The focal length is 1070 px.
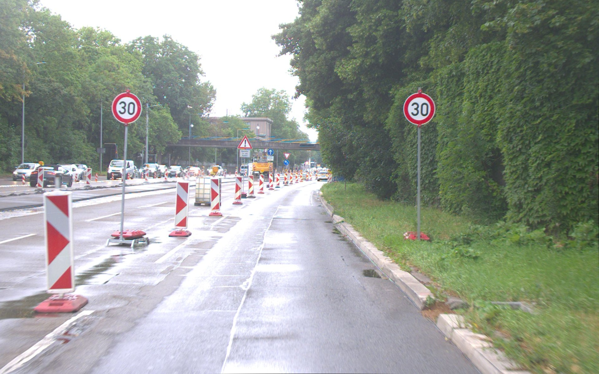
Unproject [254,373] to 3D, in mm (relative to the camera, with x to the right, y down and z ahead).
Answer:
(-324, 1438, 8119)

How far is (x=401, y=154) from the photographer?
42.7m

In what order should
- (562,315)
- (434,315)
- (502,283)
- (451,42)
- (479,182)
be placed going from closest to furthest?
(562,315)
(434,315)
(502,283)
(479,182)
(451,42)

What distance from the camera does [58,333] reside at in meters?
9.67

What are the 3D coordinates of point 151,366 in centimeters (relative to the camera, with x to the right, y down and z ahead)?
(-113, 142, 832)

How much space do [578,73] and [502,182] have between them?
456 centimetres

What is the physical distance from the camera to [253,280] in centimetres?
1524

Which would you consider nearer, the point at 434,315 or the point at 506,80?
the point at 434,315

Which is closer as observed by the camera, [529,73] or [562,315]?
[562,315]

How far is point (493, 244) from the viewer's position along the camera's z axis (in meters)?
17.9

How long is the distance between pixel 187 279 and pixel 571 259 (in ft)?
18.4

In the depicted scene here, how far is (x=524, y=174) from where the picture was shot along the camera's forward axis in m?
21.5

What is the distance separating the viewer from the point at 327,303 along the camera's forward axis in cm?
1258

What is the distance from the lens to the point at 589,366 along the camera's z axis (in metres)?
7.53

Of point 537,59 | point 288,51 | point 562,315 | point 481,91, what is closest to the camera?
point 562,315

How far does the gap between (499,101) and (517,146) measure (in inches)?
162

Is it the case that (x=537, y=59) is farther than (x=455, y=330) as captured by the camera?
Yes

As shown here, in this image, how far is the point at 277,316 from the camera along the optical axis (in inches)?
442

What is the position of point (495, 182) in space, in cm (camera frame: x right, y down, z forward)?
(445, -2, 2403)

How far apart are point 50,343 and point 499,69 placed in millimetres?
18162

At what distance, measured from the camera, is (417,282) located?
14.1 m

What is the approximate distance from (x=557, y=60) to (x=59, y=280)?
10763mm

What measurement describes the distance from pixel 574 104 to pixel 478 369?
12.5 meters
